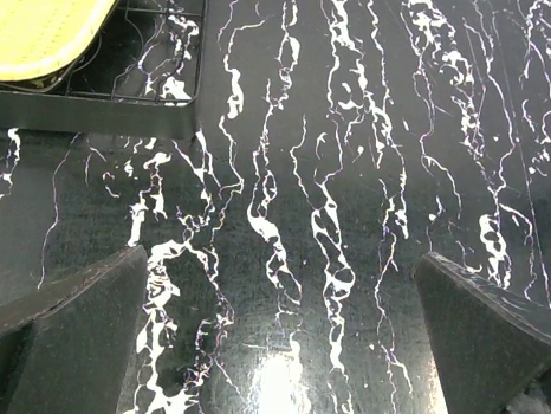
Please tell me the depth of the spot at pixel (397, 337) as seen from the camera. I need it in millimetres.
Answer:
373 millimetres
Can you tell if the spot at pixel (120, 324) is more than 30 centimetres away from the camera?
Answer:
no
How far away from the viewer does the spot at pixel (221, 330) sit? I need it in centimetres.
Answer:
34.7 centimetres
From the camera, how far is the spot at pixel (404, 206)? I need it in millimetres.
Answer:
416 millimetres
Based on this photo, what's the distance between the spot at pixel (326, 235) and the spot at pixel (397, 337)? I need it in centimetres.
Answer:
10.1 centimetres
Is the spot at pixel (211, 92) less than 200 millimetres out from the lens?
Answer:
no
